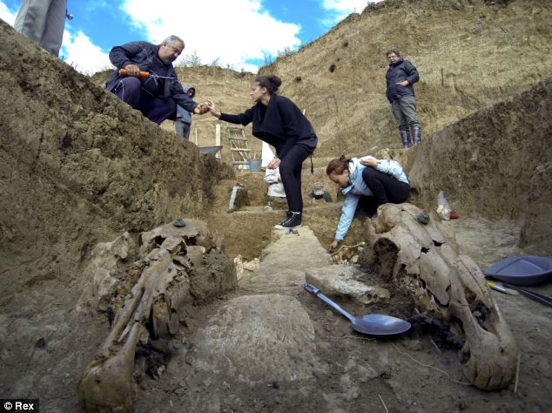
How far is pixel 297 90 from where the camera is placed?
47.2 ft

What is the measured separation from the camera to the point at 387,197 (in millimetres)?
3994

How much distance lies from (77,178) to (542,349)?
107 inches

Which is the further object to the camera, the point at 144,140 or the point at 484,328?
the point at 144,140

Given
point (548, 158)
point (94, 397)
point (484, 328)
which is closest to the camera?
point (94, 397)

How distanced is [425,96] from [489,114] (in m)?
6.84

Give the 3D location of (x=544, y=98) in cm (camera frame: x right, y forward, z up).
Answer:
(233, 319, 93)

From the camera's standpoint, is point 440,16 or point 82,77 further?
point 440,16

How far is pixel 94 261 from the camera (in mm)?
2178

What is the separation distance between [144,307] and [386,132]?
32.2 ft

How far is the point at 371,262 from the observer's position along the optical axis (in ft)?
7.91

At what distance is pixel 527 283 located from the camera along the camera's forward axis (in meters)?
2.31

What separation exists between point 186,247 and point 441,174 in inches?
151

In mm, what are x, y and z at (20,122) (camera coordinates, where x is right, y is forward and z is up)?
(-1440, 2070, 474)

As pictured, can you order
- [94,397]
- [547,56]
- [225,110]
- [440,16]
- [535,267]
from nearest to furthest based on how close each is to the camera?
[94,397], [535,267], [547,56], [440,16], [225,110]

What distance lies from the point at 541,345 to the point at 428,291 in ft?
1.58

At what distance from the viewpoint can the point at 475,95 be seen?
9555 mm

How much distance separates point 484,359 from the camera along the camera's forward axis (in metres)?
1.36

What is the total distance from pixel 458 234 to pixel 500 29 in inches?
349

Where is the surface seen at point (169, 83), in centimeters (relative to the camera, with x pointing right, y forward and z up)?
(-123, 422, 142)

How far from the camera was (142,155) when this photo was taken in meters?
3.28

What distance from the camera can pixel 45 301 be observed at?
1.97 m

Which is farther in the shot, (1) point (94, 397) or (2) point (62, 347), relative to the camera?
(2) point (62, 347)
